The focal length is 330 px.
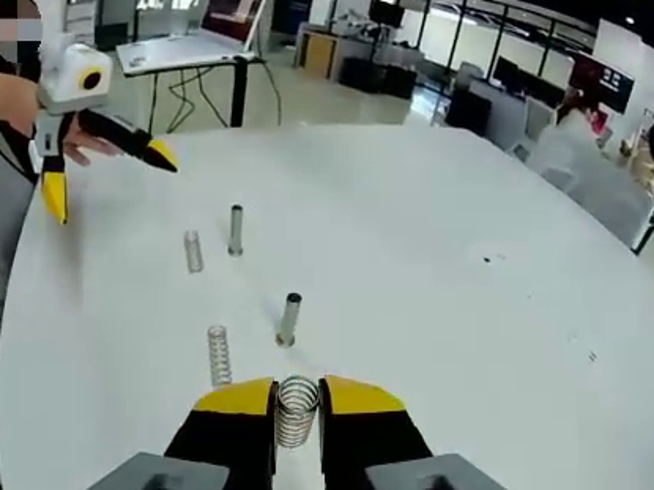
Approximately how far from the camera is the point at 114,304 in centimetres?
26.1

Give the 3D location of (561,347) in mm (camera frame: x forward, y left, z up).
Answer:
(330, -299, -128)

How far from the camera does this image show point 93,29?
3512mm

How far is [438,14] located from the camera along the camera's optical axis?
4711mm

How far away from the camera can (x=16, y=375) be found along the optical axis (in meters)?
0.171

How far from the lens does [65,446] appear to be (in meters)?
0.150

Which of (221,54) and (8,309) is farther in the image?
(221,54)

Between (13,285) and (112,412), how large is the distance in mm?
194

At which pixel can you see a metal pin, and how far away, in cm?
(289, 319), 25.4 cm

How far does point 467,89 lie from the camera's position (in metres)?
4.449

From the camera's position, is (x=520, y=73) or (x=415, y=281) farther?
(x=520, y=73)

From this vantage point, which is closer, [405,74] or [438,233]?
[438,233]

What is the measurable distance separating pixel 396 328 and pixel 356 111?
13.023ft

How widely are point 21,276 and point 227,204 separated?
0.915 ft

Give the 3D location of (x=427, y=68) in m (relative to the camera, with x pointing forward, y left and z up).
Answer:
(5.082, -1.843, 3.035)

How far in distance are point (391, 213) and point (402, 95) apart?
5.209 metres

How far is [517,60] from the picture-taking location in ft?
13.920

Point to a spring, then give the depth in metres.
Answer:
[298,396], 0.117 metres

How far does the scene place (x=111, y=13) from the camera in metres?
3.517
